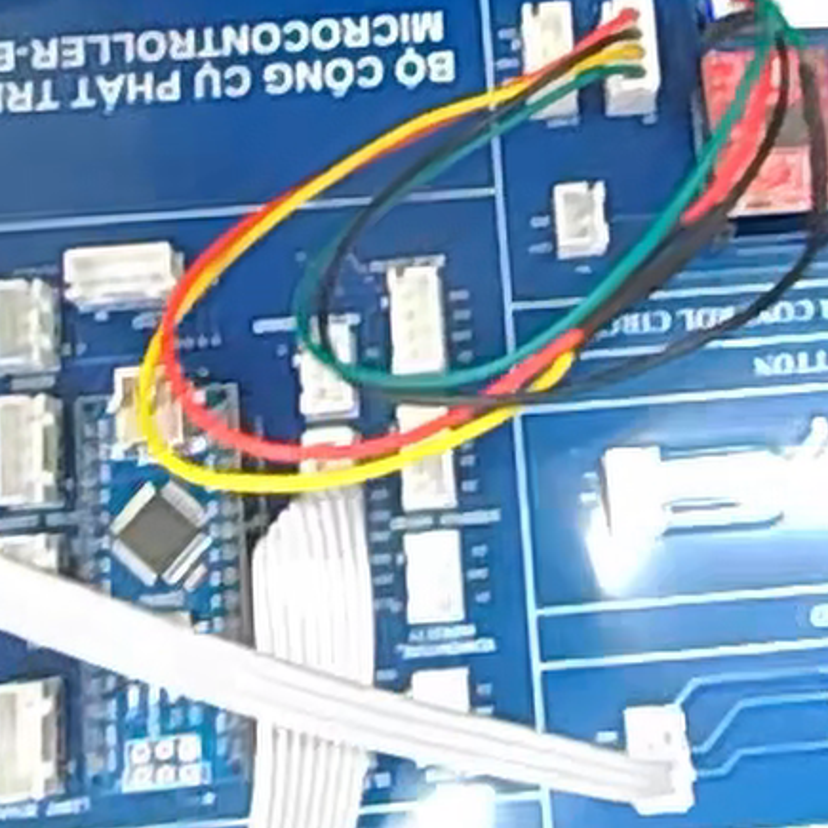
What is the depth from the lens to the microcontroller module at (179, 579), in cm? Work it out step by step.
Edge pixels: (125, 367), (122, 798)
Actual size across the view ≈ 5.0 cm
Apparent size = sqrt((125 - 122)^2 + (798 - 367)^2) = 431 px
Focal length ≈ 1470 px
Depth = focal length * actual size / apparent size = 1470 * 5.0 / 431 = 17.1 cm
